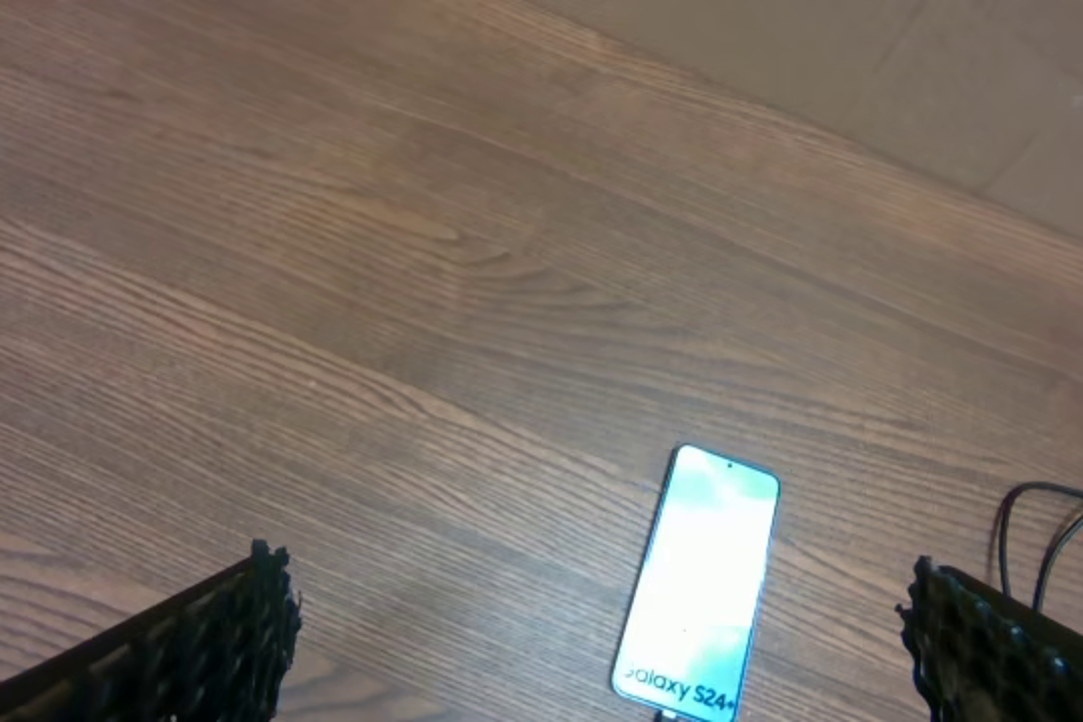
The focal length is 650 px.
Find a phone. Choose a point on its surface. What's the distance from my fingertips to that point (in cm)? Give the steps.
Where the fingertips would meet: pixel (601, 592), depth ≈ 9.5 cm
Phone: pixel (692, 614), depth ≈ 39.7 cm
Forward = object depth − fingertip depth = 39.7 − 9.5 = 30.2 cm
Right of the fingertips ≈ 5.3 cm
Down from the fingertips ≈ 12.0 cm
Straight-line distance = √(forward² + right² + down²) = √(30.2² + 5.3² + 12.0²) = 32.9 cm
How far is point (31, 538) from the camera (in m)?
0.350
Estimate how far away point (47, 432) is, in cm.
37.1
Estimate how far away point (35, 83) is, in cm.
46.0
